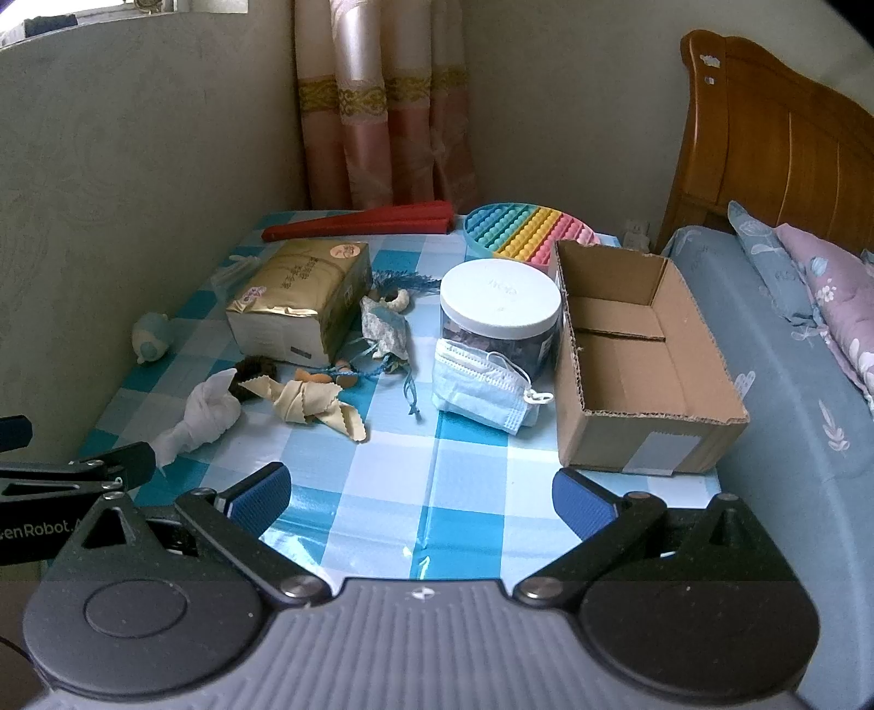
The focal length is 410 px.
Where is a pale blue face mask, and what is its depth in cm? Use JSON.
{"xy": [478, 385], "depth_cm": 28.7}
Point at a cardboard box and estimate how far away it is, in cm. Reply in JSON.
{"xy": [648, 397], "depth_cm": 31.6}
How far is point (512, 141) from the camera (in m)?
1.034
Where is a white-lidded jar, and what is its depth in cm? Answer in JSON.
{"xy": [502, 306], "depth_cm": 29.6}
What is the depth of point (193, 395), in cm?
27.9
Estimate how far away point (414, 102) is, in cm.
59.3
